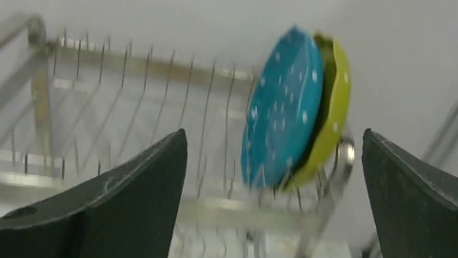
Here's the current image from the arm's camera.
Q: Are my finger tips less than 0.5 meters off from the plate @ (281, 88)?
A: Yep
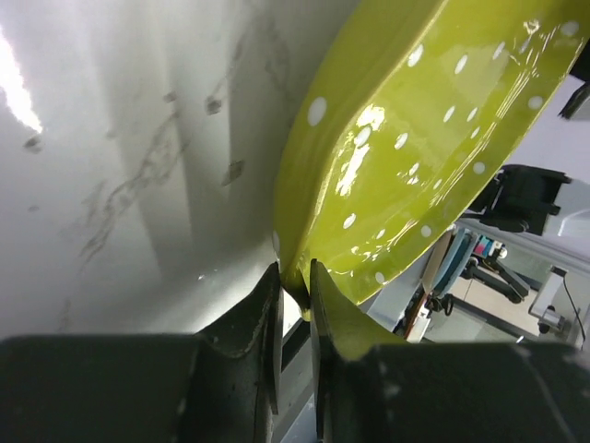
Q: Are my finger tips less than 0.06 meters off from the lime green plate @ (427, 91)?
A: Nope
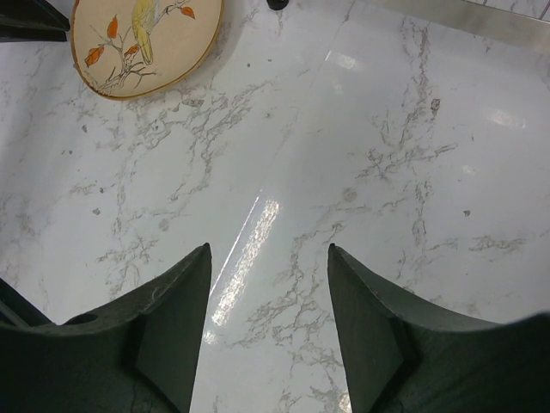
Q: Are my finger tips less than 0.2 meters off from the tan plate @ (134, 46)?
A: Nope
